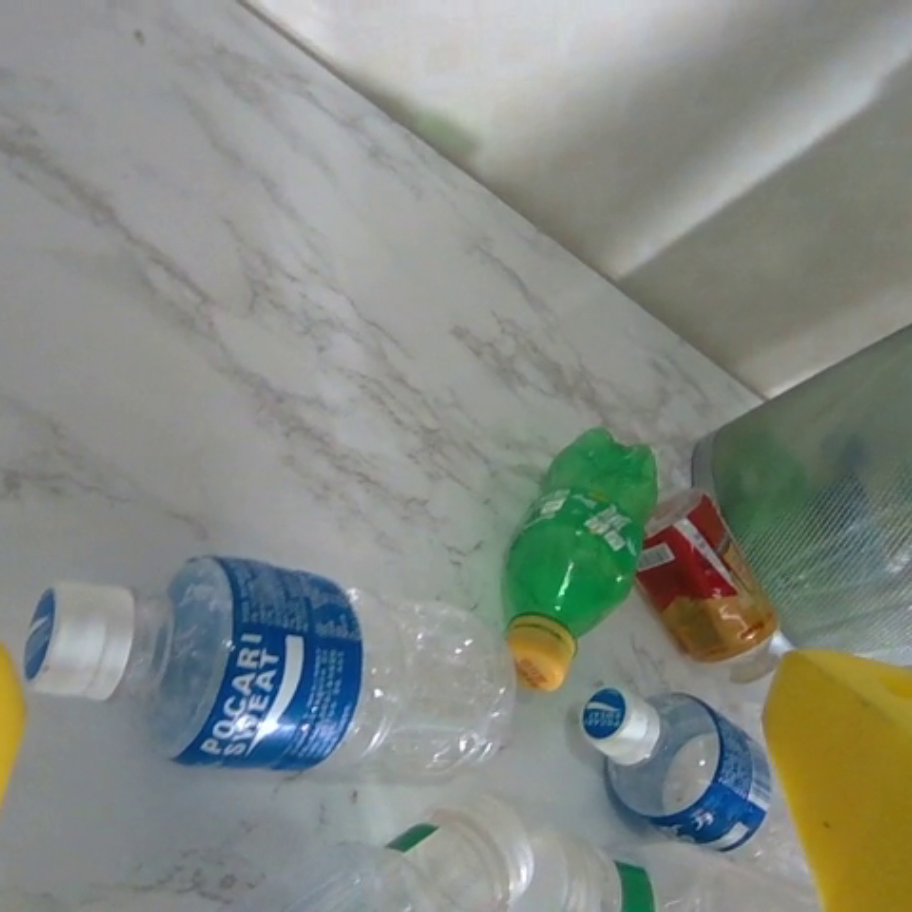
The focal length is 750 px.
Q1. Does moving the green bottle at (578, 542) a short way to the left in the image take it farther from the blue-labelled bottle at (274, 669)?
A1. No.

Q2. Which of the blue-labelled bottle at (274, 669) or the green bottle at (578, 542) could a straight wire from the camera reach only using the longer length?
A2. The green bottle.

Q3. To make the green bottle at (578, 542) bump the blue-labelled bottle at (274, 669) by a sideways shove, should the shove go leftward or rightward, as the camera sees it?
A3. Leftward.

Q4. With only the camera's flash as light, would the blue-labelled bottle at (274, 669) receive more flash light than the green bottle at (578, 542)?
A4. Yes.

